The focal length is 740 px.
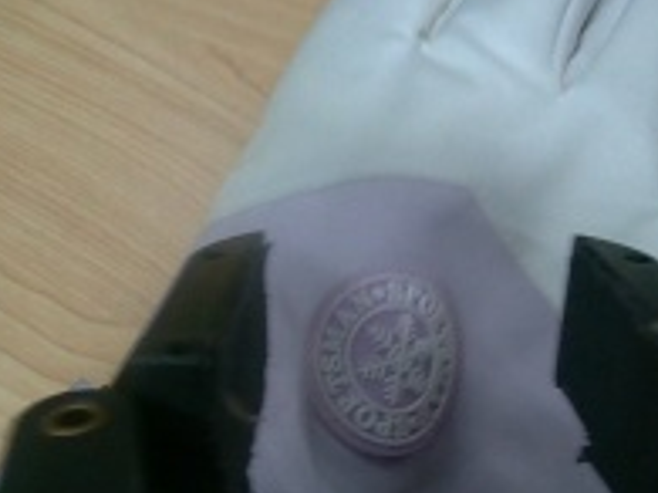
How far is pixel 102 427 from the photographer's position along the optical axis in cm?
6.5

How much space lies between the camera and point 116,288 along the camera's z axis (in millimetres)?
210

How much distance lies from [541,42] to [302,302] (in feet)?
0.22

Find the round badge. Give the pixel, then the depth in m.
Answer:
(382,362), 0.095 m

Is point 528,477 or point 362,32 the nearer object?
point 528,477

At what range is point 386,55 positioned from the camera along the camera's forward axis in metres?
0.13

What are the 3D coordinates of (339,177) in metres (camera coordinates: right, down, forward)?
(0.002, -0.011, 0.117)

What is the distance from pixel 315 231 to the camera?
10.9 centimetres

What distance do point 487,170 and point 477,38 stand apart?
0.03m

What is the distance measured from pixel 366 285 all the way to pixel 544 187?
3.6cm

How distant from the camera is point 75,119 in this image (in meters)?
0.24

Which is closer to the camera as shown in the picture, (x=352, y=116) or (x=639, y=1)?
(x=352, y=116)

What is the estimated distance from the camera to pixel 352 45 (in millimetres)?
142

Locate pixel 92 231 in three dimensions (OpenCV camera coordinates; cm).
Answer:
(-7.0, -0.4, 22.0)

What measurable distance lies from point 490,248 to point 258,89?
5.87 inches

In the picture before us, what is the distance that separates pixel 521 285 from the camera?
108mm

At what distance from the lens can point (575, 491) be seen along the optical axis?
95 mm

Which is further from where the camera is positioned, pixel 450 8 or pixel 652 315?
pixel 450 8
